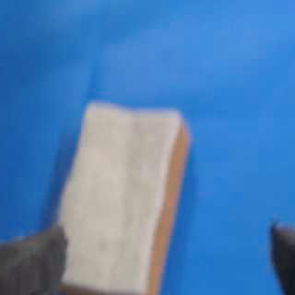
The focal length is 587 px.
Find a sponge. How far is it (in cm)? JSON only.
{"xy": [122, 212], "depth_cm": 28.7}
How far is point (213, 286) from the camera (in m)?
0.303
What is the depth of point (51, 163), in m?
0.349
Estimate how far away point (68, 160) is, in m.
0.347
